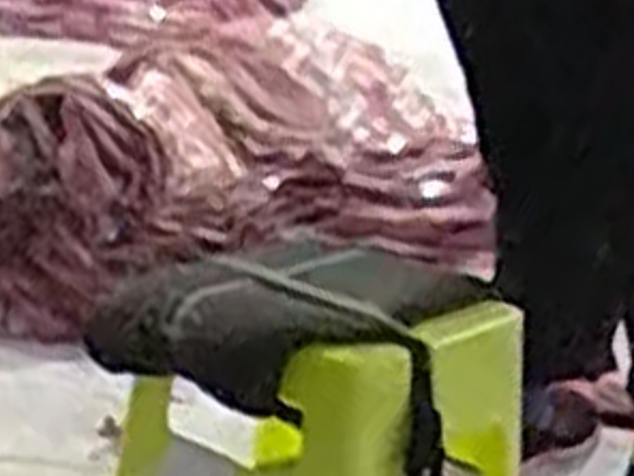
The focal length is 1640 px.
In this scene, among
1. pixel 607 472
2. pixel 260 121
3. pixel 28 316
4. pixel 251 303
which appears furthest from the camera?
pixel 260 121

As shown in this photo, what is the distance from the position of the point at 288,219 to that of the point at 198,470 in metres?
0.565

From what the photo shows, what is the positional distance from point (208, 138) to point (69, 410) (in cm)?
57.6

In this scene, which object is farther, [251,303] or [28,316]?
[28,316]

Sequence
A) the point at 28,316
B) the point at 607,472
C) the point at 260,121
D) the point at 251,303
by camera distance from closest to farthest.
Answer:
the point at 251,303, the point at 607,472, the point at 28,316, the point at 260,121

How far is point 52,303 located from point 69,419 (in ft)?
0.760

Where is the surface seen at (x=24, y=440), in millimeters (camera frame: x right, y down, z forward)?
(-314, 217, 1744)

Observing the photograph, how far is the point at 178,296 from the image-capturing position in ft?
4.477

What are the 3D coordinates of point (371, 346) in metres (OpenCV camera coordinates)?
(0.045, 0.088, 1.334)

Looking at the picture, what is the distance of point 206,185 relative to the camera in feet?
6.795

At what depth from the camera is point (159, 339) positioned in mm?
1380

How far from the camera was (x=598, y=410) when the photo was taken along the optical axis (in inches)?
67.02

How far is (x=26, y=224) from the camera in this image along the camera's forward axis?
1985mm

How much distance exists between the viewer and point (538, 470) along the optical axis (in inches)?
66.81

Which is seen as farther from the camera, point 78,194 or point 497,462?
point 78,194

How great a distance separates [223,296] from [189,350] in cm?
5.6

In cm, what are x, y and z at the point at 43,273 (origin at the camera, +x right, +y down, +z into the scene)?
(-32.7, 4.2, 196.4)

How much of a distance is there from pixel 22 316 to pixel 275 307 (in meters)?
0.655

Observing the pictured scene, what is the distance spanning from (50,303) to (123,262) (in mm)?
99

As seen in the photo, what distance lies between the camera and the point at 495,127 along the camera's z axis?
165.8cm

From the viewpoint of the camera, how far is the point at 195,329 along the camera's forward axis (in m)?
1.358

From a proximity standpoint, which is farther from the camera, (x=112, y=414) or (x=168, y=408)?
(x=112, y=414)

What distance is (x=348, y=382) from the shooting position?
1317 millimetres
